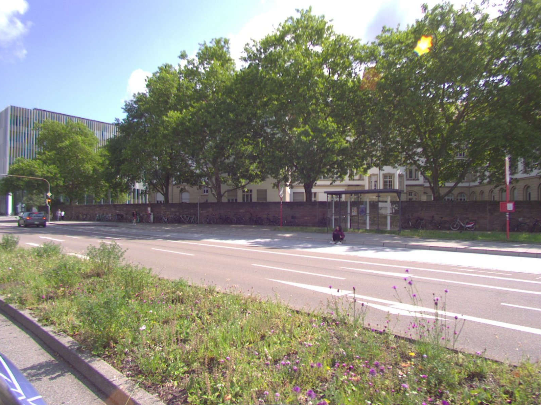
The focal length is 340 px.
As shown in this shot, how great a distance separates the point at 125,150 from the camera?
35620mm

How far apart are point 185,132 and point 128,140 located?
1218cm

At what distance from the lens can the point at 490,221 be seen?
2517 cm

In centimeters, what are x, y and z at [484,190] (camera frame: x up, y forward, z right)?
(199, 5503, 3511)

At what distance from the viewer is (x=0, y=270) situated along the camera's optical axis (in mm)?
6730

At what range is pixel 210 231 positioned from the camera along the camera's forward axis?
25.6 meters

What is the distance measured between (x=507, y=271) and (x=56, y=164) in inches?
2185

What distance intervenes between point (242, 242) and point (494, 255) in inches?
448

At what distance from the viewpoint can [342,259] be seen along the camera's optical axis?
37.3 feet

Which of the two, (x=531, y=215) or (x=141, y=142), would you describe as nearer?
(x=531, y=215)

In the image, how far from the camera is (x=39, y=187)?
50239 mm

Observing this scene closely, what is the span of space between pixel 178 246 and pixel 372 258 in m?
8.47

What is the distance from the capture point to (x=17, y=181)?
162ft

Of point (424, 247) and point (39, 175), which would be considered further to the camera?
point (39, 175)

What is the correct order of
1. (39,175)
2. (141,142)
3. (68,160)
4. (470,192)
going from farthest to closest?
1. (470,192)
2. (68,160)
3. (39,175)
4. (141,142)

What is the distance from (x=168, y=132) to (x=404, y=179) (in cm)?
4165

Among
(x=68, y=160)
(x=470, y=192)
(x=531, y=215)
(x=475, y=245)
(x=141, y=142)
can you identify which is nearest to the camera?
(x=475, y=245)

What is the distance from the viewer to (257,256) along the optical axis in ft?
38.3

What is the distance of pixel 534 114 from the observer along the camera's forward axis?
21233 millimetres

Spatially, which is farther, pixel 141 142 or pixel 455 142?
pixel 141 142

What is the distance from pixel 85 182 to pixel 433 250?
5863 cm

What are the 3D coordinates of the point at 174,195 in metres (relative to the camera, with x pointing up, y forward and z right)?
(1.18, 60.28, -16.99)

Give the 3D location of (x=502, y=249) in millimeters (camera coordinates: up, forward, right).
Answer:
(-1671, 12058, 8365)
